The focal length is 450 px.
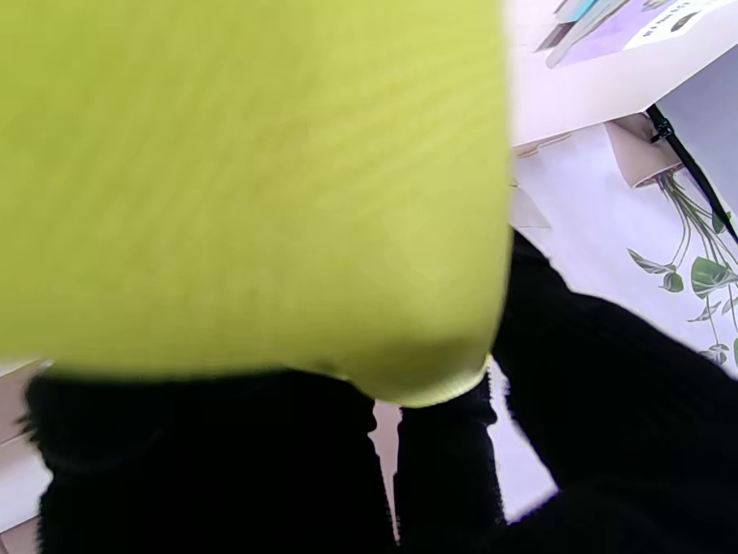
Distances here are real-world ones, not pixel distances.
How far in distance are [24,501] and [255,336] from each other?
45.7 cm

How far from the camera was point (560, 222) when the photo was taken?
80.2cm

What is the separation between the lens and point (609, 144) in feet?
3.038

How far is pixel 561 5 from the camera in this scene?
34.9 centimetres

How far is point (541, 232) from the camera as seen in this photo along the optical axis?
0.776 m

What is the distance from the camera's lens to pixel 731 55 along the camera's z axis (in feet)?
2.860

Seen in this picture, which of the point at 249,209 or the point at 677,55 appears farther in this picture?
the point at 677,55

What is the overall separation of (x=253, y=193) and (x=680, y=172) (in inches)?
43.65

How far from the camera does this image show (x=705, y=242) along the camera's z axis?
34.85 inches

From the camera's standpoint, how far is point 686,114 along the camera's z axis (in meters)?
0.949

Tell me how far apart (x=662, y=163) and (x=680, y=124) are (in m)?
0.114

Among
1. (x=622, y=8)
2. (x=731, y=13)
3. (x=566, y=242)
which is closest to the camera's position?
(x=622, y=8)

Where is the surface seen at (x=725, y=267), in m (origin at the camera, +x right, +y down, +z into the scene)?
(0.703, -0.019, 0.874)

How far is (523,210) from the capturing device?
78.3 cm

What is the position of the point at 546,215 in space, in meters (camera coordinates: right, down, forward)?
(0.319, -0.110, 0.799)

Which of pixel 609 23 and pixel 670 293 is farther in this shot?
pixel 670 293

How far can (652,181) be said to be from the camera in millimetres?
911

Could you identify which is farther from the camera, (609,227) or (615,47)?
(609,227)

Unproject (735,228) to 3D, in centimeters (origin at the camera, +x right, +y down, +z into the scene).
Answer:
(72.8, -9.7, 88.0)

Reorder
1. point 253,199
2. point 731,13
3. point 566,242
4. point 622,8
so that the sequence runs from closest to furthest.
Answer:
point 253,199, point 622,8, point 731,13, point 566,242

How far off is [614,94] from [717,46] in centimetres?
20.1
